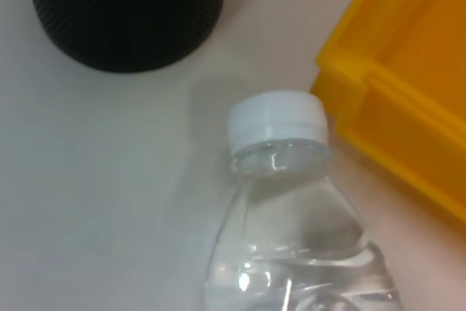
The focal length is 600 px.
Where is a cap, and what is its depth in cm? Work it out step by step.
Position in the image: (278, 114)
Edges: (229, 126), (324, 114)
Apparent size = √((324 − 229)² + (126 − 114)²) = 96 px
True size ≈ 3.0 cm
Depth = focal length × true size / apparent size = 600 × 3.0 / 96 = 18.8 cm
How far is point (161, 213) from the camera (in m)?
0.218
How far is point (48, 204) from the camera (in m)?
0.220
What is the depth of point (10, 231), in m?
0.217
